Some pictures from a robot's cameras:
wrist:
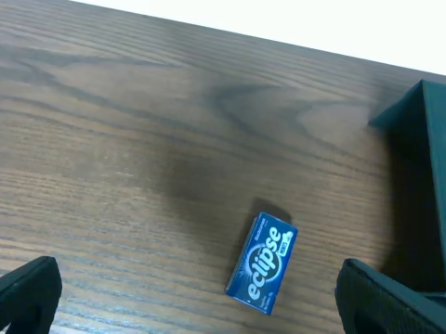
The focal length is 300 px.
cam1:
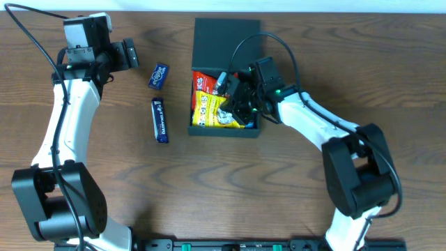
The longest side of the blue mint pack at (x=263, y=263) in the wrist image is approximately 77 mm.
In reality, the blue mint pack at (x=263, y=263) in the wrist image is 39 mm wide.
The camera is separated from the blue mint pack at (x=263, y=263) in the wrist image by 254 mm.
